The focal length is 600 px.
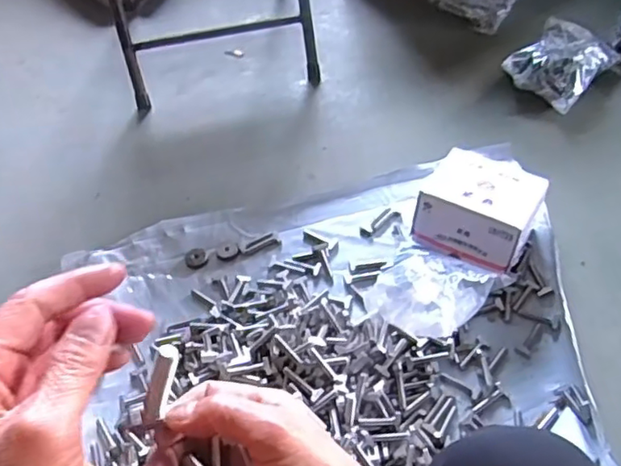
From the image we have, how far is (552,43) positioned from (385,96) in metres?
0.30

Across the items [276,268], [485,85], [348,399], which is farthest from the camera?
[485,85]

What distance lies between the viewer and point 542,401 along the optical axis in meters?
0.72

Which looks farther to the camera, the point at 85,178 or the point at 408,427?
the point at 85,178

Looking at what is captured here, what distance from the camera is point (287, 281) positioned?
2.772ft

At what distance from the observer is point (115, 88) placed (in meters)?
1.12

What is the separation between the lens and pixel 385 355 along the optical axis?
72.1 centimetres

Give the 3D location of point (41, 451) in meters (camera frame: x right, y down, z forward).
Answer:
(-0.095, 0.078, 0.215)

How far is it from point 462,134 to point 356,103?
19.6 centimetres

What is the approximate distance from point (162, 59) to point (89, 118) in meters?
0.20

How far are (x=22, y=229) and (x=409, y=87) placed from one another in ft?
2.26

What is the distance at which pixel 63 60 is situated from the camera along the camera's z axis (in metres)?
1.18

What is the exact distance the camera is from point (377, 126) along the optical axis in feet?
3.45

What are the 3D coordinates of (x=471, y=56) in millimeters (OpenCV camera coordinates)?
(315, -340, 1181)

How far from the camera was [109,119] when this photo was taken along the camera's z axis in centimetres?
108.5

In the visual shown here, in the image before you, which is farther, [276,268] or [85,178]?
[85,178]

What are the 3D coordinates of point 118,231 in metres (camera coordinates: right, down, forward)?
(-0.286, 0.002, 0.932)

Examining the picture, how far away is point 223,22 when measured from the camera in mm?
1265

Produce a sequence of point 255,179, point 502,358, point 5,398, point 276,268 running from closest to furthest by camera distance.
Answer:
point 5,398, point 502,358, point 276,268, point 255,179

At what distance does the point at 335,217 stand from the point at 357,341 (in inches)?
9.52

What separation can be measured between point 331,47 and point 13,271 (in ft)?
2.25

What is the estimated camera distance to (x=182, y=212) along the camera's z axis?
0.94 m

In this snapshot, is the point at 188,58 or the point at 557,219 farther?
the point at 188,58
